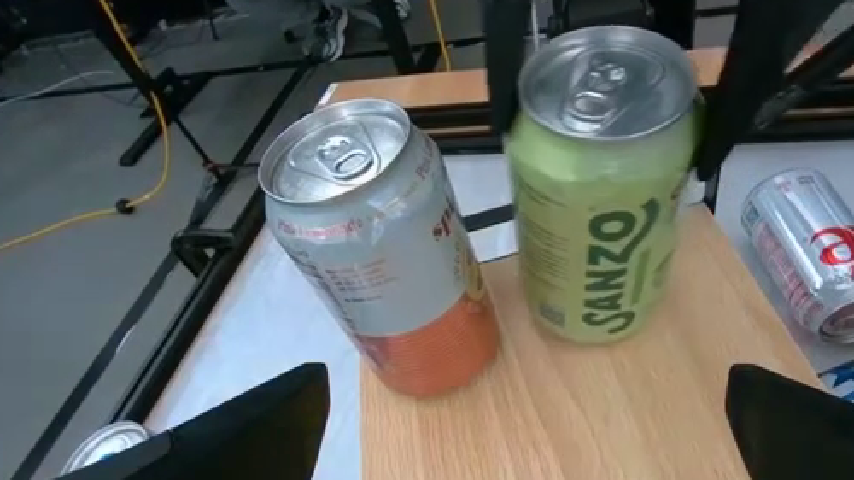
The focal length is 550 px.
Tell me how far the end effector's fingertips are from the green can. 91 mm.
